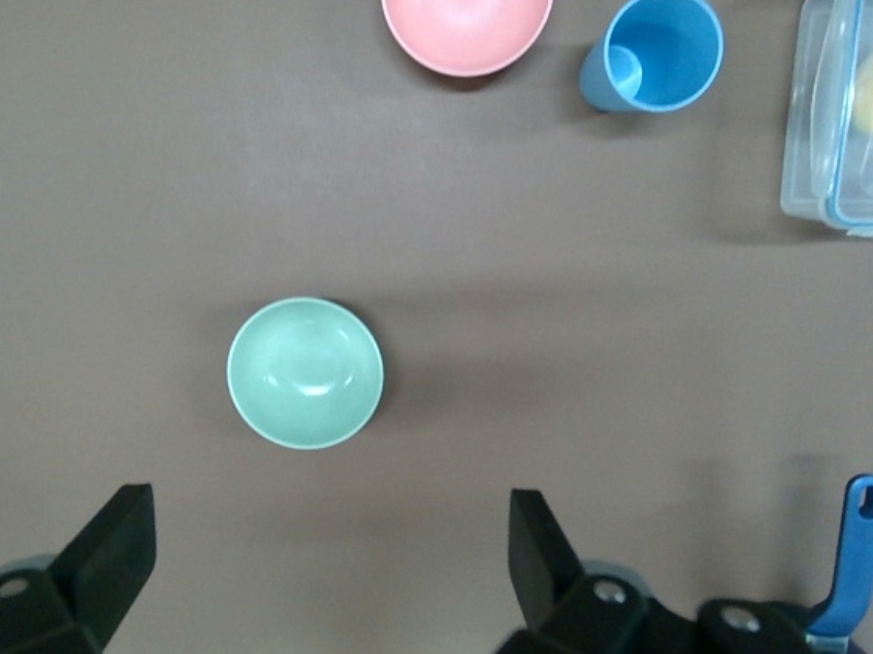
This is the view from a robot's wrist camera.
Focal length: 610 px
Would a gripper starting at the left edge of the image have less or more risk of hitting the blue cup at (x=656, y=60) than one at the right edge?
less
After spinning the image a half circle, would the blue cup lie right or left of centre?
left
